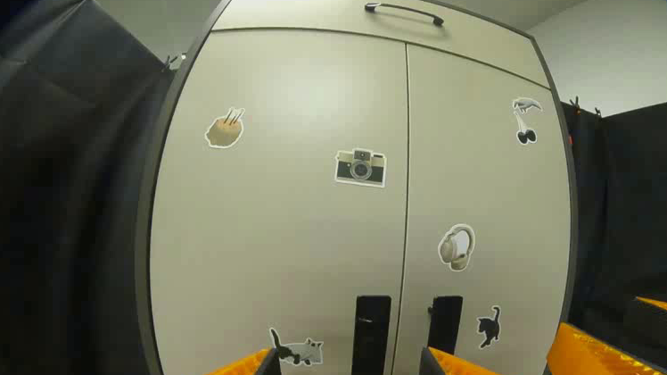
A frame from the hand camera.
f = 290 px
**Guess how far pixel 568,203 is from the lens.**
0.287 m

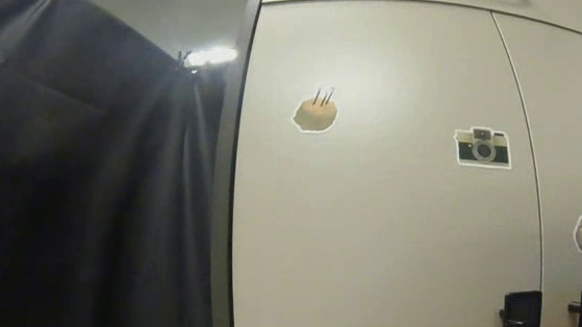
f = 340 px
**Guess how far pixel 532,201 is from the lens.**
0.217 m

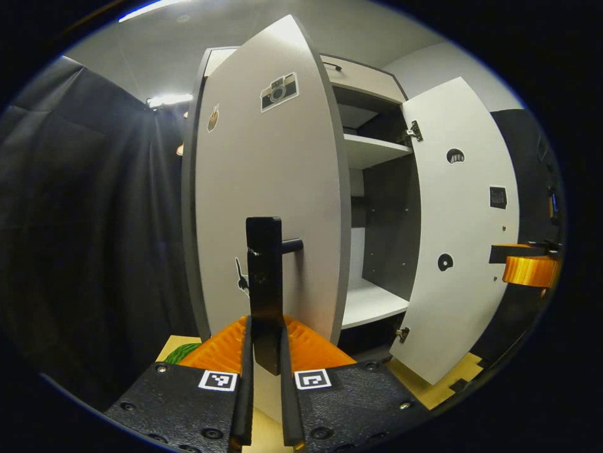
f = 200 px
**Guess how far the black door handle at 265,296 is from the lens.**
0.112 m

